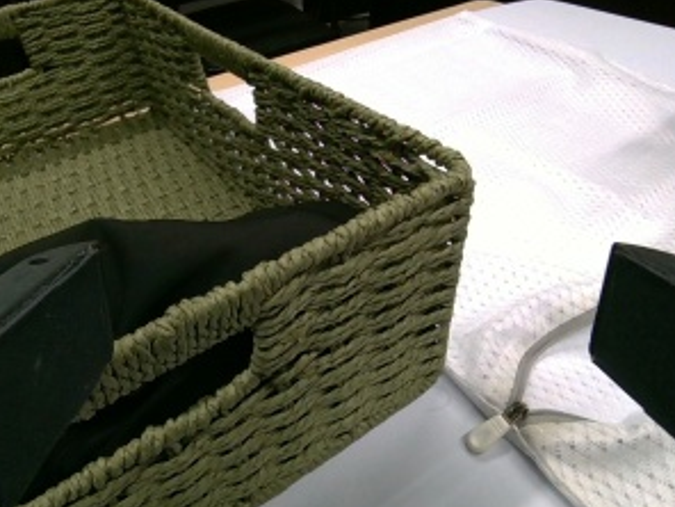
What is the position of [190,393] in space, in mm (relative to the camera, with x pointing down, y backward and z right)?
(44, -152, -46)

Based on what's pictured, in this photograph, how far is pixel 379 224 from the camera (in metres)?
0.146

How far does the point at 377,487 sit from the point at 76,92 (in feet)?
1.276

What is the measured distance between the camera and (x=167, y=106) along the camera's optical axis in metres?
0.414

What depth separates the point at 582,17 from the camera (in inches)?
24.16

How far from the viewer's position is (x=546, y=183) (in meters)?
0.354

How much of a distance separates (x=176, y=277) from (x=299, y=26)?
4.381 ft

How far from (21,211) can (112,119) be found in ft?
0.417

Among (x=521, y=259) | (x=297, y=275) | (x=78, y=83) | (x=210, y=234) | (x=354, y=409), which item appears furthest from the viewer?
(x=78, y=83)

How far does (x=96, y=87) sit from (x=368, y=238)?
370 millimetres

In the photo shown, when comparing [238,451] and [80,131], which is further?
[80,131]

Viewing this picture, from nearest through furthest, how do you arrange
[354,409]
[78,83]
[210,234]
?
[210,234], [354,409], [78,83]

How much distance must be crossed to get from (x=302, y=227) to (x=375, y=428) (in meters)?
0.101

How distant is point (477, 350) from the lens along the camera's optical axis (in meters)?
0.242

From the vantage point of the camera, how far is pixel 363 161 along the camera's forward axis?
0.680ft

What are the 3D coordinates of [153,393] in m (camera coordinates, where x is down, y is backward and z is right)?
(0.043, -0.146, -0.056)

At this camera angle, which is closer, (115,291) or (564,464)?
(115,291)

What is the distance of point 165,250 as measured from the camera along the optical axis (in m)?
0.162

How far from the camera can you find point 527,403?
228mm

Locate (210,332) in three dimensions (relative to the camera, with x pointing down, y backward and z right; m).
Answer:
(0.021, -0.129, -0.033)

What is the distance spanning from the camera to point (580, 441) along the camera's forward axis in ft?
0.673

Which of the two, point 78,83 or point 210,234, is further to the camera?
point 78,83

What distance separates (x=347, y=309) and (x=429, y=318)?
0.049m
